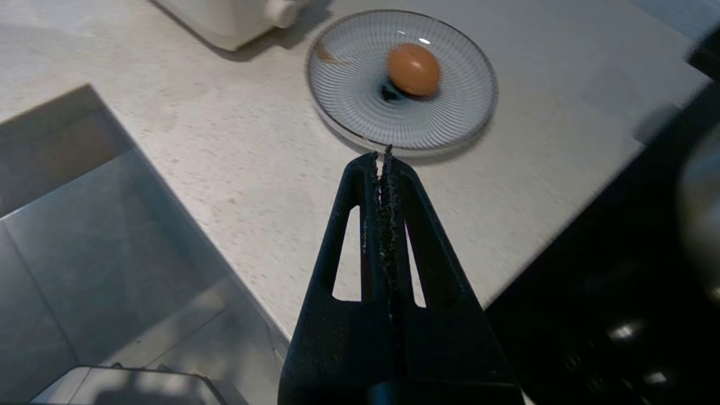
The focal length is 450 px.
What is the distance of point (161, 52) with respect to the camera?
0.430 meters

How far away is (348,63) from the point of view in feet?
1.440

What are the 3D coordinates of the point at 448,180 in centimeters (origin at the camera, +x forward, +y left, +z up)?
(39.8, -7.7, 2.0)

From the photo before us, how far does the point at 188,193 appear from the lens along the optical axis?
36.2 cm

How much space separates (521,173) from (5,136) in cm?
46.6

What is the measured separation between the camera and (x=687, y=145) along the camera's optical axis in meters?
0.435

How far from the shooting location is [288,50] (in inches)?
17.85

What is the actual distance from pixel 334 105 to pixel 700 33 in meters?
0.443

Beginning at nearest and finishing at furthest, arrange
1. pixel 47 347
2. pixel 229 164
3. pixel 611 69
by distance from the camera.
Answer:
pixel 229 164, pixel 611 69, pixel 47 347

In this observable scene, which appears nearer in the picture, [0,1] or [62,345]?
[0,1]

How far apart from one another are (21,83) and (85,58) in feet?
0.198

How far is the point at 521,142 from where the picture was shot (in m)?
0.428

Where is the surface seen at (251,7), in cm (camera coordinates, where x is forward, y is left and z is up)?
(39.1, 9.8, 17.6)

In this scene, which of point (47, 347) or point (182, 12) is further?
point (47, 347)

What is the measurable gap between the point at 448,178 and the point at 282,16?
0.215 m

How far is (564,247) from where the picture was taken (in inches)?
14.54

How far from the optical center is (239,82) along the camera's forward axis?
42.4cm

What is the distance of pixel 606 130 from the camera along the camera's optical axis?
0.446 meters

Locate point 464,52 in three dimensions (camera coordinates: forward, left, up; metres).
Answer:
(0.457, -0.106, 0.154)

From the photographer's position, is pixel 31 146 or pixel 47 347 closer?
pixel 31 146

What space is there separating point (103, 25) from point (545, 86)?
1.514 feet

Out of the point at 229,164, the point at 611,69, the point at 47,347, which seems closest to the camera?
the point at 229,164

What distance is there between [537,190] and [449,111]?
0.107m
